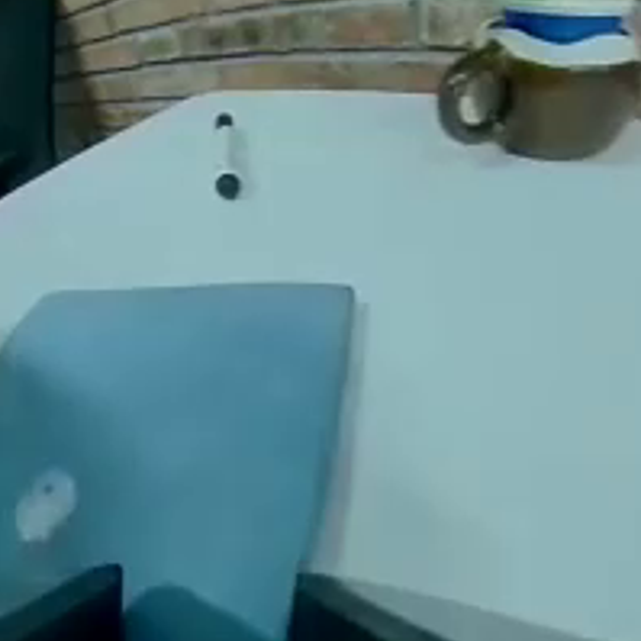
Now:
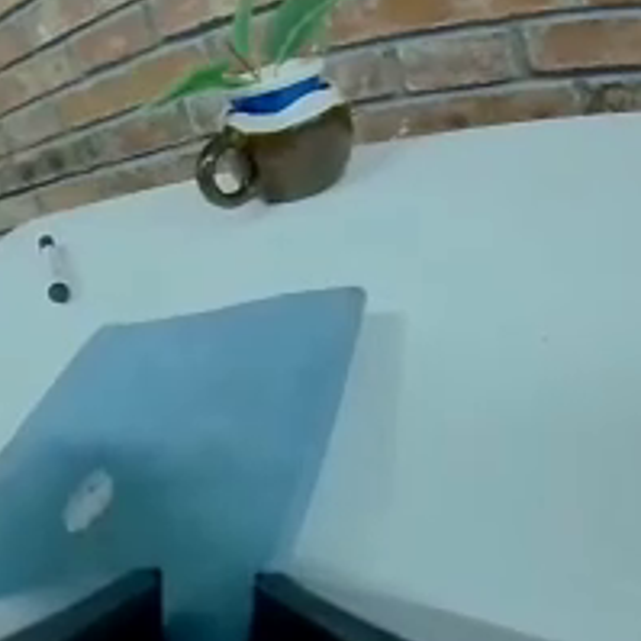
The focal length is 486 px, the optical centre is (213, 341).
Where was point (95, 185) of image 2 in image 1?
[288, 70]
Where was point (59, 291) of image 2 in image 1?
[228, 183]
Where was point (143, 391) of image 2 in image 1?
[325, 368]
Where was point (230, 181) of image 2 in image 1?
[473, 111]
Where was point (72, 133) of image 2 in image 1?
[278, 7]
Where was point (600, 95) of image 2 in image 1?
out of view
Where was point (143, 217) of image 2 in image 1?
[344, 121]
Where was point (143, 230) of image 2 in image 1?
[343, 137]
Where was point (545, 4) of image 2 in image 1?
out of view
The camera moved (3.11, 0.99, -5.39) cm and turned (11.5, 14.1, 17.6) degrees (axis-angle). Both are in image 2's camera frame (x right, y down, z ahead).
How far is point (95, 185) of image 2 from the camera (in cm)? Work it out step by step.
In image 1: (288, 70)
Lens distortion: too large to triangulate
Estimated depth ~ 67.5 cm
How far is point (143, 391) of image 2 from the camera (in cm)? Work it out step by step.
In image 1: (325, 368)
Lens distortion: small
Corrected for the turn = (325, 368) rotated by (-11.5, -14.1, -17.6) degrees = (224, 448)
Disparity in x = 224 - 143 = 81 px
Pixels from centre = 224 - 213 = 11 px
Depth = (focal length * move right - pixels from centre * move ahead) / disparity = (486 * 3.11 - 11 * (-5.39)) / 81 = (1511.46 - (-59.29)) / 81 = 1570.75 / 81 = 19.4 cm
